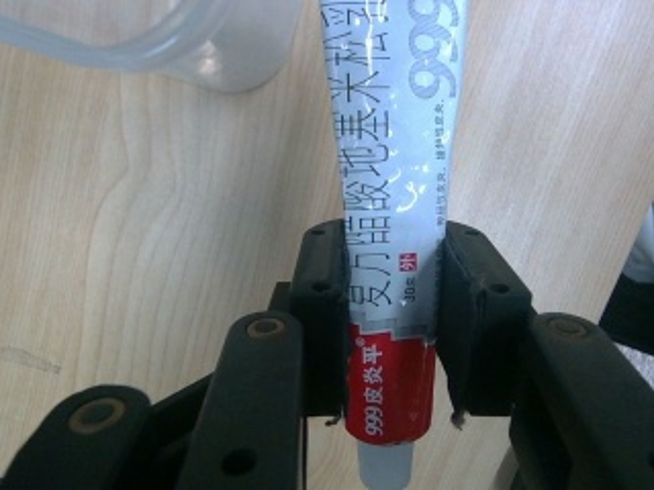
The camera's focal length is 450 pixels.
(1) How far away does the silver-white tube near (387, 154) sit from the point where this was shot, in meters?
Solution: Its depth is about 0.085 m.
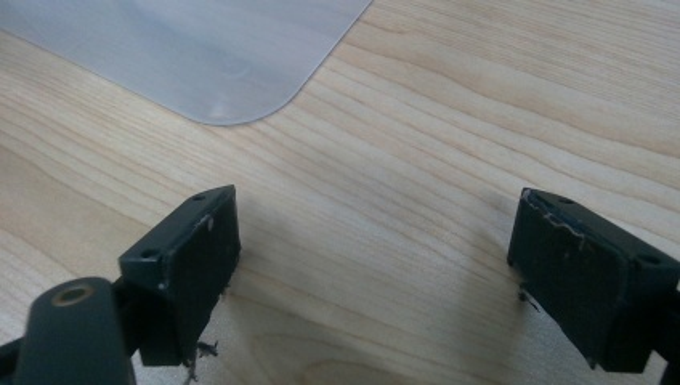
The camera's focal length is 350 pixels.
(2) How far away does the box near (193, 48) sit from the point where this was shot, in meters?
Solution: Its depth is about 0.172 m.
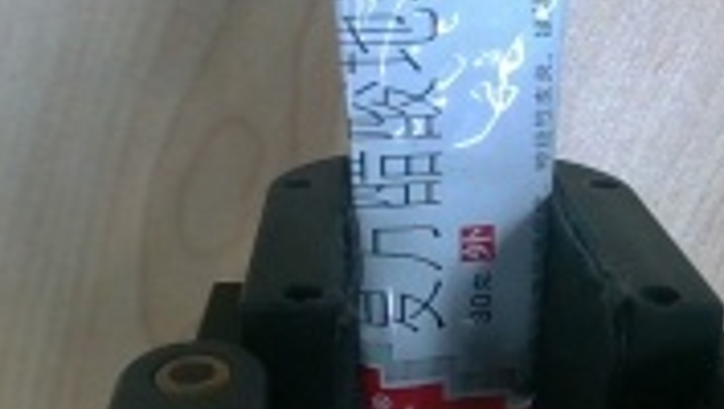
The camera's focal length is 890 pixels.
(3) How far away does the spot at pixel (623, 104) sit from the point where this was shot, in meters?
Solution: Its depth is about 0.146 m.
